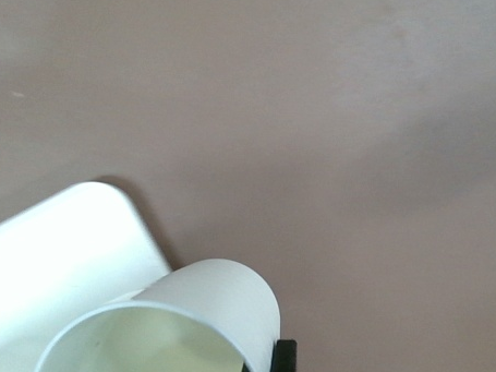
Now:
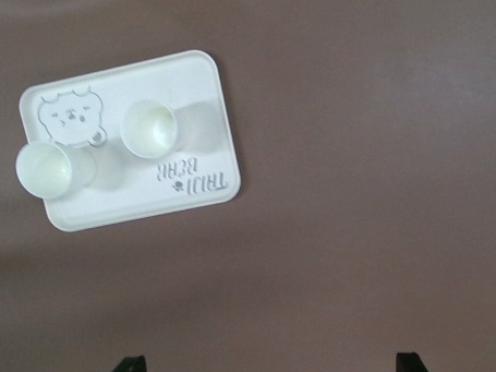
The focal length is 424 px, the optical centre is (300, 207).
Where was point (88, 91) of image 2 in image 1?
out of view
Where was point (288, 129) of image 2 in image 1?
[271, 261]
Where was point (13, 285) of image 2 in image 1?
out of view
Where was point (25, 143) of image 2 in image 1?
out of view
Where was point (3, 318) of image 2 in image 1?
out of view
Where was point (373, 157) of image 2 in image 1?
[418, 268]
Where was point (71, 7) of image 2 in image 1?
out of view
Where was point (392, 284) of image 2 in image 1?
out of view
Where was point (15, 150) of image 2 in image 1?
out of view
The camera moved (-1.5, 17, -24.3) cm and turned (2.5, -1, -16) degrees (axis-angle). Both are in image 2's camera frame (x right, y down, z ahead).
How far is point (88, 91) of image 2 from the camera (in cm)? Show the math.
Match in image 1: out of view, so can't triangulate
Estimated depth ≈ 63.0 cm
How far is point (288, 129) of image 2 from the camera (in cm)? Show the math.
Match in image 1: (271, 261)
Lens distortion: small
With the camera's turn undone = (271, 261) rotated by (-2.5, 1, 16) degrees = (262, 270)
Shift in y = 270 − 129 = 141 px
Pixels from centre = 270 − 207 = 63 px
Depth = (focal length × move down − pixels from centre × move ahead) / shift = (424 × 17 − 63 × (-24.3)) / 141 = (7208 − (-1530.9)) / 141 = 8738.9 / 141 = 62.0 cm
